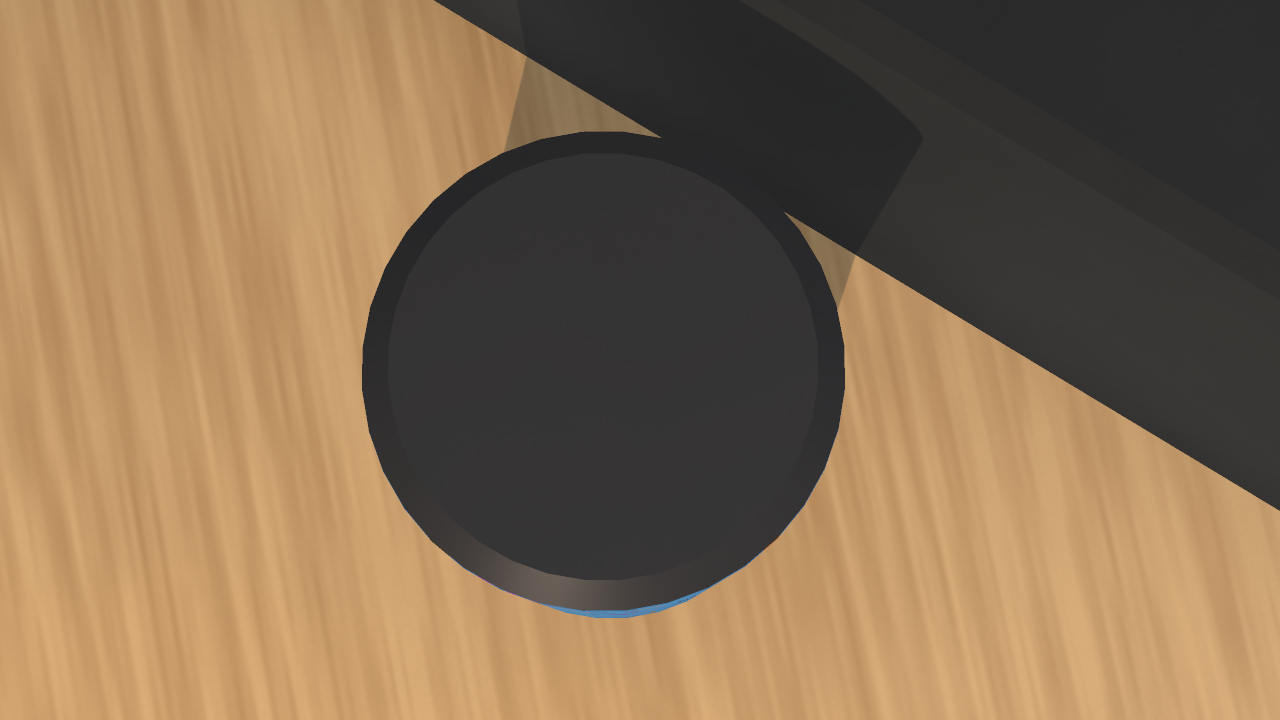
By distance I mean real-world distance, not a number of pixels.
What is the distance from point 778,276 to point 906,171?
5.8 cm

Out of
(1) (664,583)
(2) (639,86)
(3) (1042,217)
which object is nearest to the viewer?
(1) (664,583)

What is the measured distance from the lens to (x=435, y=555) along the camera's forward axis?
0.41 metres

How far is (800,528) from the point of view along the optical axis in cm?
40.7

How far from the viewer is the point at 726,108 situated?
367mm

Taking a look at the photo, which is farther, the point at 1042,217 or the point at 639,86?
the point at 639,86

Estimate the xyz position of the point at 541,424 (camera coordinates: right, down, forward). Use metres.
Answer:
(-0.013, 0.009, 0.287)

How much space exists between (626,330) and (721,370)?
1.4cm

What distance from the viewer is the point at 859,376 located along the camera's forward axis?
411mm

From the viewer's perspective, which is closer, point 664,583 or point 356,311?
point 664,583

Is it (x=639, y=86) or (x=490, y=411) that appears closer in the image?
(x=490, y=411)

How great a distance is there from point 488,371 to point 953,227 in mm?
101

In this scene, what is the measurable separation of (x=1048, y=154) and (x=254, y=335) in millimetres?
177

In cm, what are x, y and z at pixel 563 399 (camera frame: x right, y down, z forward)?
(-1.0, 0.5, 28.7)

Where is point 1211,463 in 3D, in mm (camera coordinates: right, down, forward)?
(108, 20, 404)

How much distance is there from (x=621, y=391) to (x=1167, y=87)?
0.573 feet

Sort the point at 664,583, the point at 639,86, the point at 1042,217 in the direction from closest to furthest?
the point at 664,583 → the point at 1042,217 → the point at 639,86

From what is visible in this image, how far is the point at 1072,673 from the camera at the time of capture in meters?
0.40

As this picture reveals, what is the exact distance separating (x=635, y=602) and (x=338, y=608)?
0.13m

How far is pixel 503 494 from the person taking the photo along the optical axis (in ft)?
0.94

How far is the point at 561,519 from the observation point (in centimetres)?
28.5

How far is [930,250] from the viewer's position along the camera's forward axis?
1.237 ft

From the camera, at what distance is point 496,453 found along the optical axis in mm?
287
